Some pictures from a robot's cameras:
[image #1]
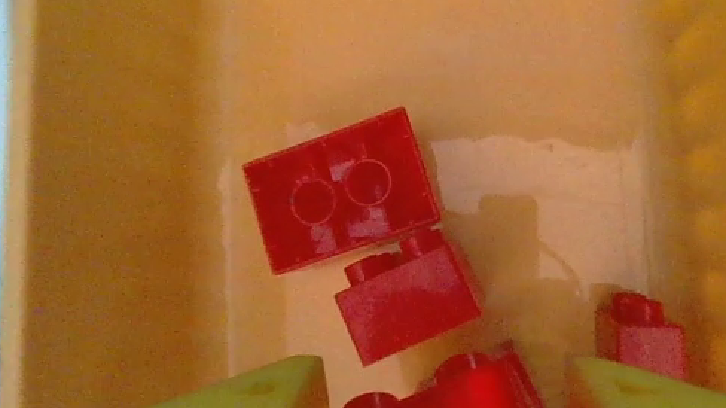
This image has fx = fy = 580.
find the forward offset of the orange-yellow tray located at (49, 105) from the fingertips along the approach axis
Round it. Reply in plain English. I'd say 5 cm.
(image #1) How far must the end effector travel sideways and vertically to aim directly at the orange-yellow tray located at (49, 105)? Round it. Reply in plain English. Needs 9 cm to the left and 3 cm up to point at the orange-yellow tray located at (49, 105).
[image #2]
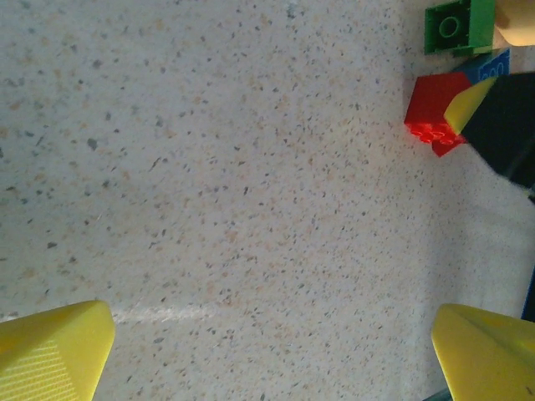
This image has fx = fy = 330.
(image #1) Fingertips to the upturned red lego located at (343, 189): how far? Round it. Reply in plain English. Something like 7 cm.
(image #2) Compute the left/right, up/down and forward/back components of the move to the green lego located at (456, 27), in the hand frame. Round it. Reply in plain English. The move is 13 cm to the right, 8 cm up and 19 cm forward.
